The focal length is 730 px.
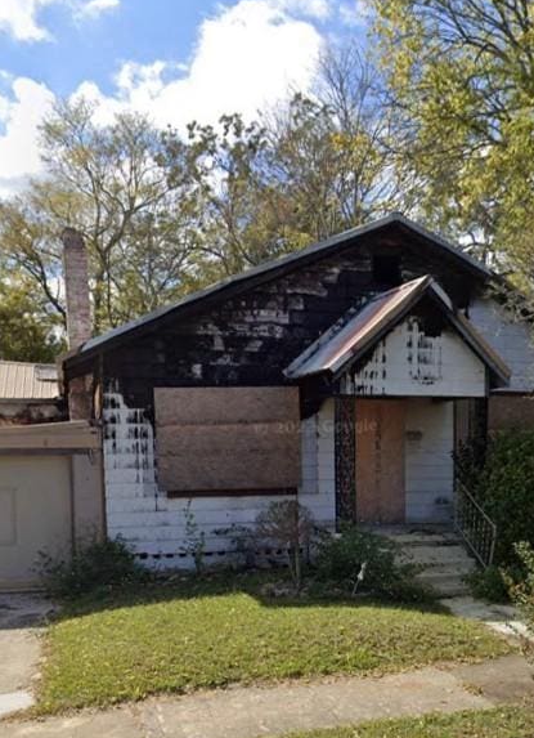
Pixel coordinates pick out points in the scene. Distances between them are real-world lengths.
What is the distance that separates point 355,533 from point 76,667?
4291 mm

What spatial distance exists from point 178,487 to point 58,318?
899 inches

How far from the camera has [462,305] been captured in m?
12.8

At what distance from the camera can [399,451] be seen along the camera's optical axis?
1262cm

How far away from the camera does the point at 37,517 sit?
11.2m

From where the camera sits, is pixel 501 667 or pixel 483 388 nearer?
pixel 501 667

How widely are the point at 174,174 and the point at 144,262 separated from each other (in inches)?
149

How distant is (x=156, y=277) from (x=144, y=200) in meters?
3.21

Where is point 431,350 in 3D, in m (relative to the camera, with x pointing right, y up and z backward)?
(2.50, 0.27, -11.02)

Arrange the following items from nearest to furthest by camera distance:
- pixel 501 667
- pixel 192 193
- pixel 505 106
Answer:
1. pixel 501 667
2. pixel 505 106
3. pixel 192 193

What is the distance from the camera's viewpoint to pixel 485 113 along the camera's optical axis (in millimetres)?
16573

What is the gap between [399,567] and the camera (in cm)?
985

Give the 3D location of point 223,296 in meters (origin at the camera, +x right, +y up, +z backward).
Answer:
(-0.69, 1.15, -11.63)

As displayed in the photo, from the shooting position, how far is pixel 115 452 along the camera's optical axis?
442 inches

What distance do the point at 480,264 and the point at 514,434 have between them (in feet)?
10.5

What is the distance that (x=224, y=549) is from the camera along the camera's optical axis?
11.4 meters

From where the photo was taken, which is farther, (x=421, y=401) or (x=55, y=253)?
(x=55, y=253)

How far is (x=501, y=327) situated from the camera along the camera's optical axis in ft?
42.1

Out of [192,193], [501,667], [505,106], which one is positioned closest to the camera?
[501,667]

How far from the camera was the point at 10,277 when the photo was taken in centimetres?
3160

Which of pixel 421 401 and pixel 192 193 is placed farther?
pixel 192 193

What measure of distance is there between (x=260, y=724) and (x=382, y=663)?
1755mm

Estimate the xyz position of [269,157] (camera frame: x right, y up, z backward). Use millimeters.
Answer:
(101, 7955, -27439)
